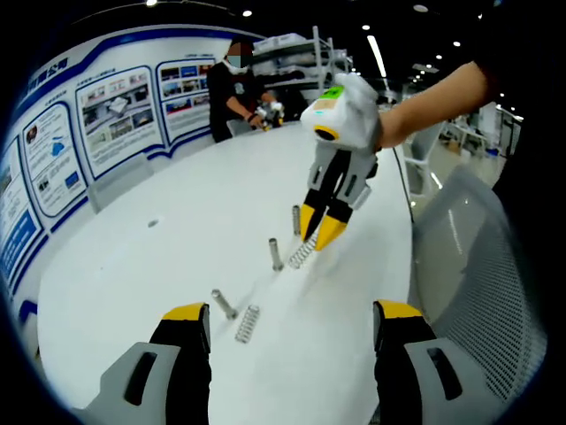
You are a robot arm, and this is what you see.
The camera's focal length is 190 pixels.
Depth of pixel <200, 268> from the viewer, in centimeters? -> ~29.9 centimeters.
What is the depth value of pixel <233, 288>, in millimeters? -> ~263 millimeters.
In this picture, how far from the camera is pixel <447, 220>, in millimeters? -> ~241 millimeters.
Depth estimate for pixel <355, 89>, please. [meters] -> ~0.135 meters.
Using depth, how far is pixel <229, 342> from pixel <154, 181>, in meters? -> ~0.882 meters.
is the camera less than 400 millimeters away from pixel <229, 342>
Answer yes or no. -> Yes.
